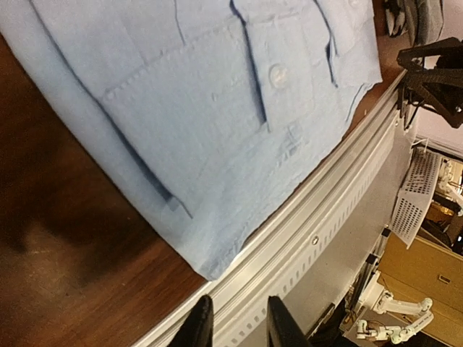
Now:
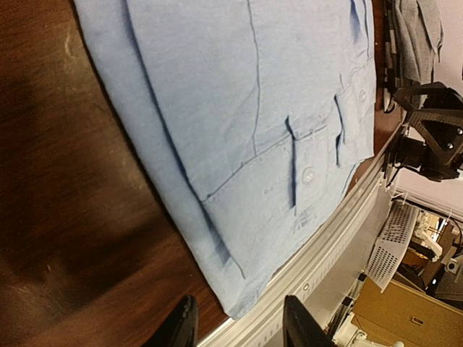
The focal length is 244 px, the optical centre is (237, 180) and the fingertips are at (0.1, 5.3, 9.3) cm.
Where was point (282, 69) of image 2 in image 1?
out of view
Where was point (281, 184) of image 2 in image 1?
[238, 87]
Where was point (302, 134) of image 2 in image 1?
[256, 19]
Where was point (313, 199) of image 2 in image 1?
[296, 112]
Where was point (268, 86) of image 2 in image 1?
out of view
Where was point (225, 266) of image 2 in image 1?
[168, 203]
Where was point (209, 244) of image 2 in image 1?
[129, 166]
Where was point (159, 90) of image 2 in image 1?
out of view
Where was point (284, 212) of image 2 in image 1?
[253, 128]
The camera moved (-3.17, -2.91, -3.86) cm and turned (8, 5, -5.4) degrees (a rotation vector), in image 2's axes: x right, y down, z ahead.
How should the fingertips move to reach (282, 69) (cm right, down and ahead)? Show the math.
In image 1: out of view, so can't triangulate
Depth by eye ~ 11.2 cm
Right of the camera ~ 2.2 cm
Down from the camera ~ -5.6 cm
Offset = (right, down, depth) - fingertips = (2.2, -5.6, 11.2) - (0.1, 5.3, 9.3) = (2.1, -10.9, 1.9) cm
Is that point where the fingertips would close? no
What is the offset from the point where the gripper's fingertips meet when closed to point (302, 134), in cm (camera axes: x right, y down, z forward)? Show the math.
In image 1: (256, 19)
Lens distortion: too large to triangulate
Depth by eye ~ 13.8 cm
Right of the camera ~ 3.8 cm
Down from the camera ~ -2.7 cm
Offset = (right, down, depth) - fingertips = (3.8, -2.7, 13.8) - (0.1, 5.3, 9.3) = (3.7, -8.0, 4.5) cm
Is that point where the fingertips would close? no
